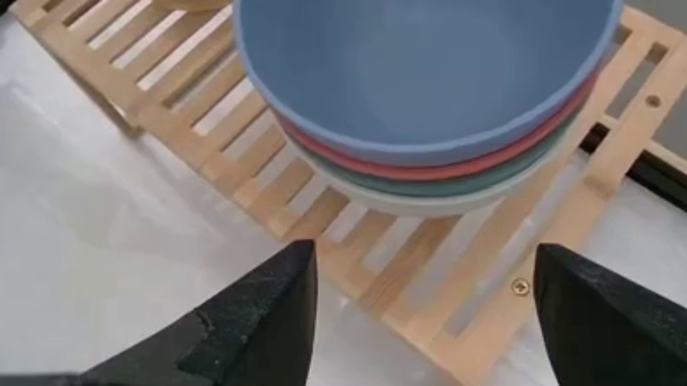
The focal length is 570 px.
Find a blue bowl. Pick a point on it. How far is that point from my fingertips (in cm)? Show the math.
Where the fingertips would meet: at (431, 267), depth ≈ 10.9 cm
Blue bowl: at (429, 9), depth ≈ 27.9 cm
Ahead = object depth − fingertip depth = 27.9 − 10.9 = 17.0 cm
Right of the fingertips ≈ 1.5 cm
Down from the fingertips ≈ -9.7 cm
Total distance = √(ahead² + right² + down²) = √(17.0² + 1.5² + (-9.7)²) = 19.6 cm
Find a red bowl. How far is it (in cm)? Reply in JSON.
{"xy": [422, 173], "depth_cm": 20.9}
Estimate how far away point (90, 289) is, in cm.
48.9
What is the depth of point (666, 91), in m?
0.338
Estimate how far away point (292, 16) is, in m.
0.260
